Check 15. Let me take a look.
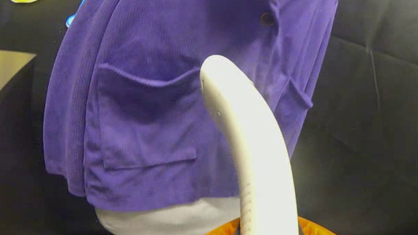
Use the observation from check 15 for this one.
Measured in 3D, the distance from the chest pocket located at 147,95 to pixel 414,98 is 73.5 cm.
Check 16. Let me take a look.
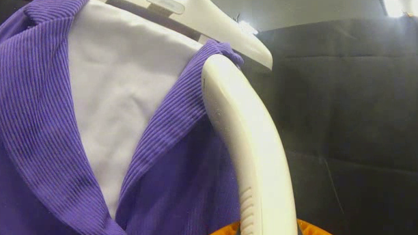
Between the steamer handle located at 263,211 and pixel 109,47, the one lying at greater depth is pixel 109,47.
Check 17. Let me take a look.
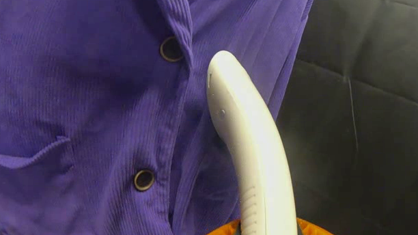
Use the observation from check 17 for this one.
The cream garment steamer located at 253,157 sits 11.7 cm from the camera.
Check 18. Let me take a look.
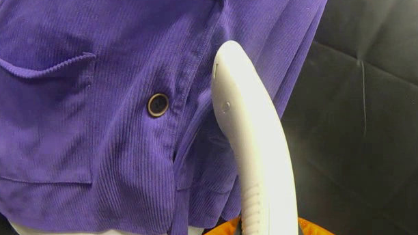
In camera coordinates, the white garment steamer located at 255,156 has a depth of 11.5 cm.
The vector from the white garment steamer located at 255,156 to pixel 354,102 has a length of 52.6 cm.
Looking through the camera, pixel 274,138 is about 11.9 cm away.
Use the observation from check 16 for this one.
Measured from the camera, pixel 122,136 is 19.3 cm away.
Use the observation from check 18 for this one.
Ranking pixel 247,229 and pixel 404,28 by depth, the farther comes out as pixel 404,28.
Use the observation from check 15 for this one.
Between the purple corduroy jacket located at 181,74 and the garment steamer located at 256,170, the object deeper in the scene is the purple corduroy jacket.
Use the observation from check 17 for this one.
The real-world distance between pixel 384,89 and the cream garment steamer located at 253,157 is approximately 53.4 cm.
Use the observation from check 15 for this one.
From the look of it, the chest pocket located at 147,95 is 26.7 cm from the camera.
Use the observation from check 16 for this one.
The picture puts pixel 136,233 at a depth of 17.2 cm.
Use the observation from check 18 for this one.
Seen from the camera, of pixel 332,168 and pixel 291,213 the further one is pixel 332,168.
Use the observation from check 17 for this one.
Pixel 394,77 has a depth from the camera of 41.7 cm.
